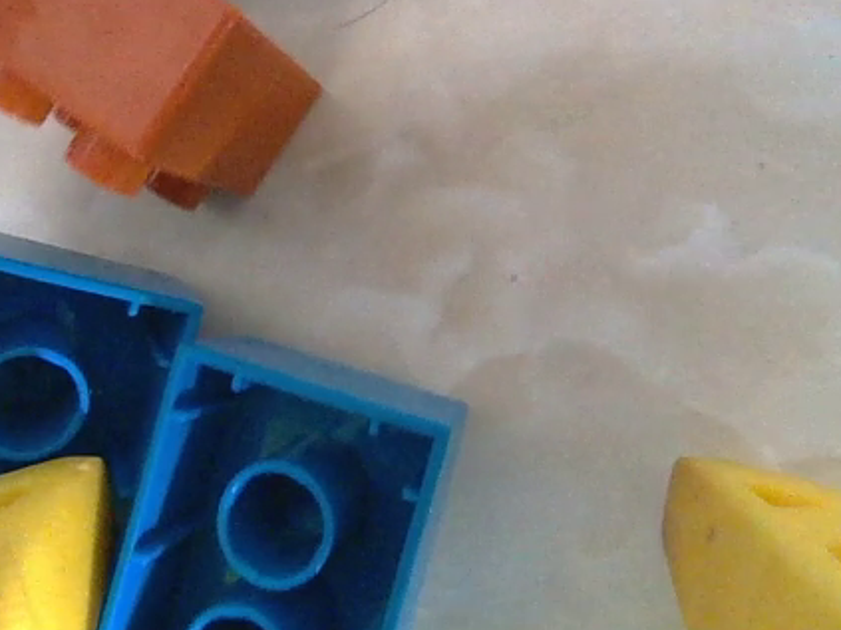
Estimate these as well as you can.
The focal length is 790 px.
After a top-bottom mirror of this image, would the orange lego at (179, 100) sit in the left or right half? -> left
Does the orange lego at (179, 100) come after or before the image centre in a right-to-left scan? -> after
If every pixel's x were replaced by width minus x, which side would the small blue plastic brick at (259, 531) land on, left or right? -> right
